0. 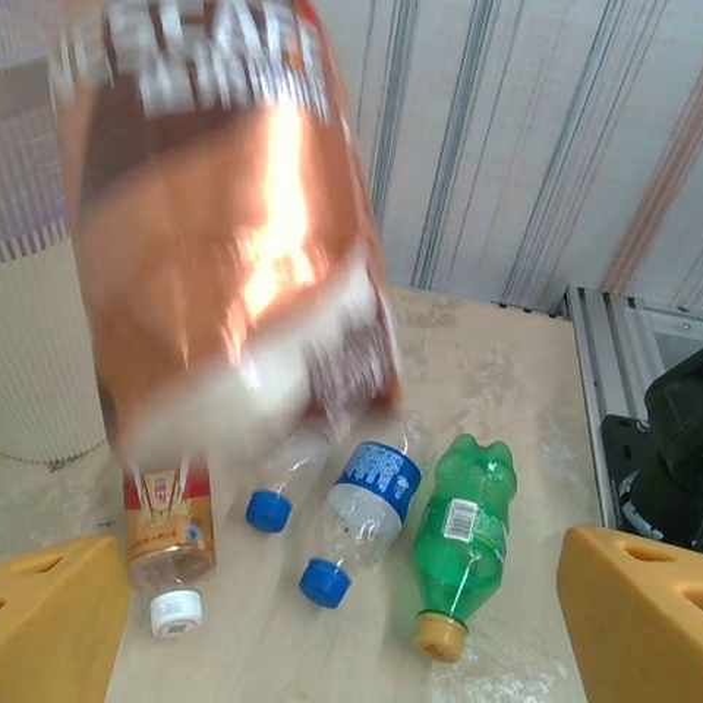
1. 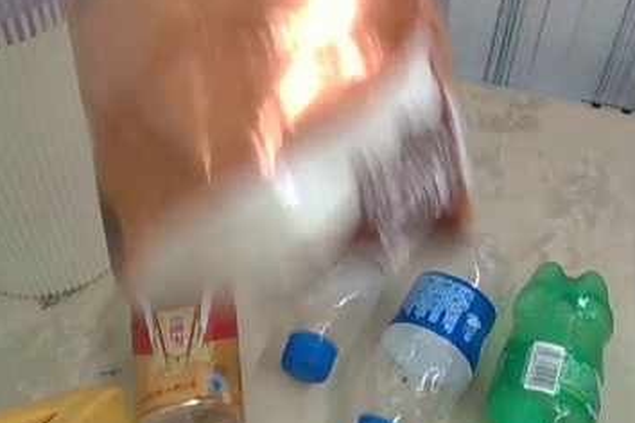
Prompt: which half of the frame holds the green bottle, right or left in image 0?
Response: Right

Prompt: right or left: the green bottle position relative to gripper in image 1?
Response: Right

